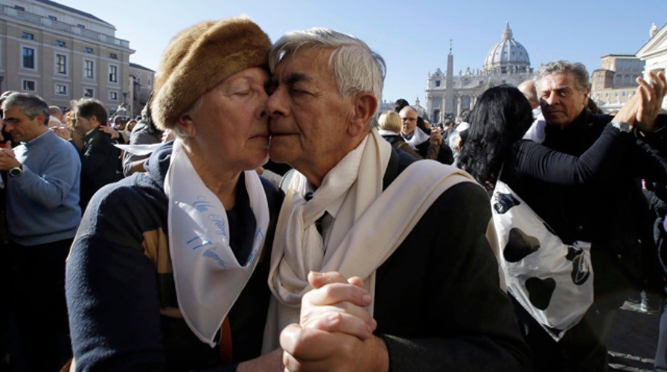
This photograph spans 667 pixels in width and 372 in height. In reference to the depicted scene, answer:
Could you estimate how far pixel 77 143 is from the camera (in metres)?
4.79

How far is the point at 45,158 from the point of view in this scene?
312 centimetres

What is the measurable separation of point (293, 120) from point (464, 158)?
1557mm

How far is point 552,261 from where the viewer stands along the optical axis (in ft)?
7.09

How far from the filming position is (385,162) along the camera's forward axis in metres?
1.43

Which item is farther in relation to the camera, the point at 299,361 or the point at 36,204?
the point at 36,204

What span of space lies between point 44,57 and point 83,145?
40.3m

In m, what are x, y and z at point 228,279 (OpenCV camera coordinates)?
(-0.32, 0.29, 1.29)

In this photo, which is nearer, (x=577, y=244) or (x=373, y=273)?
(x=373, y=273)

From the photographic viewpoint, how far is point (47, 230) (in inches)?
117

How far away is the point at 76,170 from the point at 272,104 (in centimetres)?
253

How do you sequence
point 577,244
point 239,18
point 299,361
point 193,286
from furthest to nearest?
point 577,244, point 239,18, point 193,286, point 299,361

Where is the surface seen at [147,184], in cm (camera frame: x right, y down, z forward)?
(-59, 0, 133)

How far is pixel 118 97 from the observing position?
43.1 metres

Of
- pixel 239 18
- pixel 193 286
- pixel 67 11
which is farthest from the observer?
pixel 67 11

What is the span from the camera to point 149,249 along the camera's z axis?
48.8 inches

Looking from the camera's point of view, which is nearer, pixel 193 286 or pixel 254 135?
pixel 193 286

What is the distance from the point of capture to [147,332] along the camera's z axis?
3.73ft

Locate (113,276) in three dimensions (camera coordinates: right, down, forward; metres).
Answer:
(-0.58, 0.24, 1.12)

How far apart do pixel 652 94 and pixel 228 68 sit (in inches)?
76.7

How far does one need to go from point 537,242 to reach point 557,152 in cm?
48

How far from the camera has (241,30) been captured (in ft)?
4.71

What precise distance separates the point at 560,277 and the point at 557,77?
1134 mm
